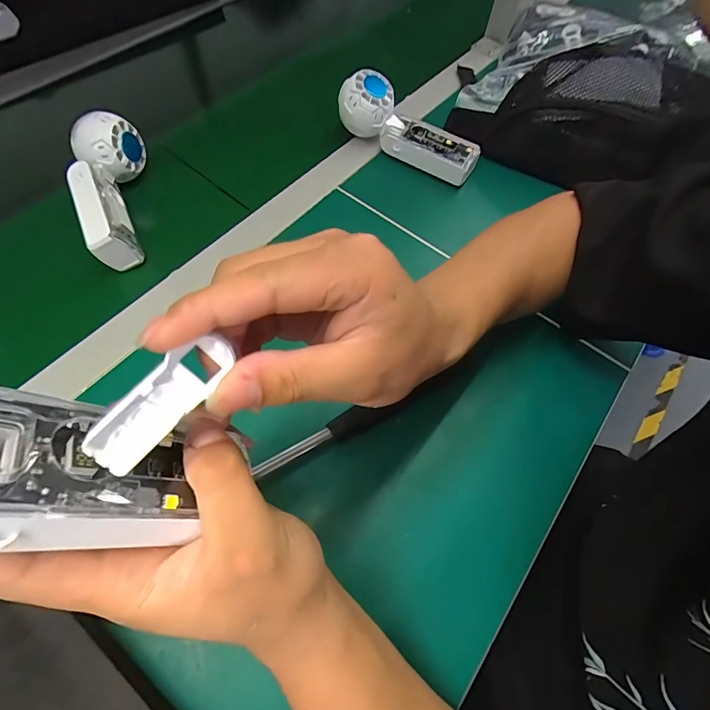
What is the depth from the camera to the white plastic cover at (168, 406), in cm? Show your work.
Edges: (97, 464), (225, 338)
Real size across the view ≈ 6.3 cm
Size in pixels = √((225 − 97)² + (464 − 338)²) = 180 px
Focal length ≈ 400 px
Distance = focal length × real size ÷ size in pixels = 400 × 6.3 ÷ 180 = 14.0 cm
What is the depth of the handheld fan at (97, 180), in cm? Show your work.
Edges: (109, 111), (105, 265)
Real size across the view ≈ 14.9 cm
Size in pixels = √((109 − 105)² + (265 − 111)²) = 154 px
Distance = focal length × real size ÷ size in pixels = 400 × 14.9 ÷ 154 = 38.7 cm
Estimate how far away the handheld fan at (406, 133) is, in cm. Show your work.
Edges: (342, 84), (467, 178)
Real size across the view ≈ 18.4 cm
Size in pixels = √((467 − 342)² + (178 − 84)²) = 156 px
Distance = focal length × real size ÷ size in pixels = 400 × 18.4 ÷ 156 = 47.2 cm
